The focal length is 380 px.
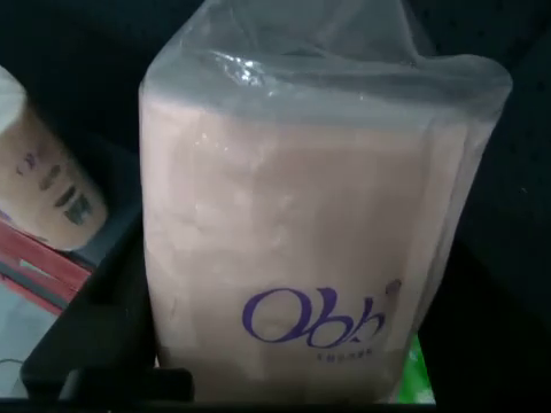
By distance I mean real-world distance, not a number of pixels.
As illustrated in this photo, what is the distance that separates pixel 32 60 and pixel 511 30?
53.4 centimetres

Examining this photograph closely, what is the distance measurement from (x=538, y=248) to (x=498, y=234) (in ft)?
0.13

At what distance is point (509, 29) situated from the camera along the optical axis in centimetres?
32.1

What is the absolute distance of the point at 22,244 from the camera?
376 millimetres

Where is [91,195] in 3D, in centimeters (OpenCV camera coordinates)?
(-18.1, -1.0, 35.9)

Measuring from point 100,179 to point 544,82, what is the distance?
441 mm

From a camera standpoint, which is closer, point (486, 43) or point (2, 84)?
point (2, 84)

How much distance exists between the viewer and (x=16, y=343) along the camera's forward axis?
1066 mm

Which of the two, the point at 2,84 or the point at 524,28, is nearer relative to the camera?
the point at 2,84

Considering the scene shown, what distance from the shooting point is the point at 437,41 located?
0.35 metres

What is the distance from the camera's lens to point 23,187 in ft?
0.88

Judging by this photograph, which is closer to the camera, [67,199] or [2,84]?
[2,84]

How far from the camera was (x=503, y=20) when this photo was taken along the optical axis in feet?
1.04

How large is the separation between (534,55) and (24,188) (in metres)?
0.42

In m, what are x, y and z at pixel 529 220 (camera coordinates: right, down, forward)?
(0.261, 0.015, 0.408)

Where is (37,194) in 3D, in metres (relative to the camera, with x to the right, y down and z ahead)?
(-0.187, -0.009, 0.284)

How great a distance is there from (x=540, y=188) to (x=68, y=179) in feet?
1.45

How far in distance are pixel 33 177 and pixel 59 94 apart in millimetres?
250

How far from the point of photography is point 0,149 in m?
0.23

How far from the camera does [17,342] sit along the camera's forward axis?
106.6 centimetres

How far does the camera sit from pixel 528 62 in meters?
0.33
